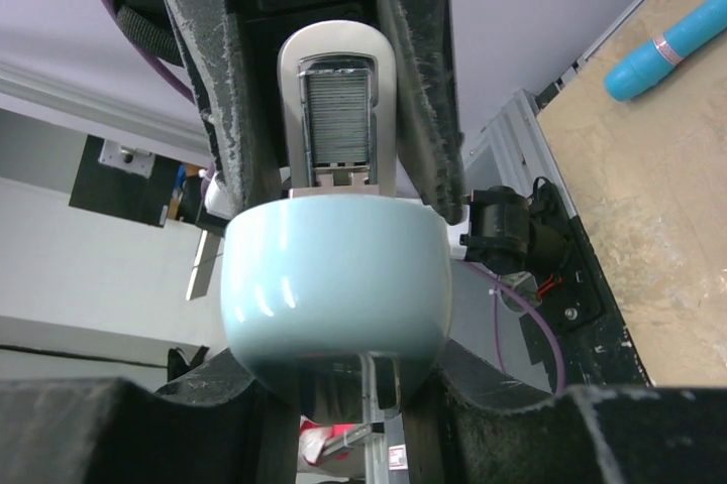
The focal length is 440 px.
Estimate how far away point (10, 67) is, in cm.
62.9
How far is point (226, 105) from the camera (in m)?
0.100
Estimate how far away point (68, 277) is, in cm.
257.6
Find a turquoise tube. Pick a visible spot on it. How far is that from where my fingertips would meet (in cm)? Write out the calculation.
Where the fingertips would meet: pixel (350, 325), depth ≈ 14.8 cm
Turquoise tube: pixel (649, 63), depth ≈ 45.8 cm
Forward = object depth - fingertip depth = 45.8 - 14.8 = 31.0 cm
Right of the fingertips ≈ 31.2 cm
Down from the fingertips ≈ -22.2 cm
Distance = √(forward² + right² + down²) = √(31.0² + 31.2² + (-22.2)²) = 49.3 cm
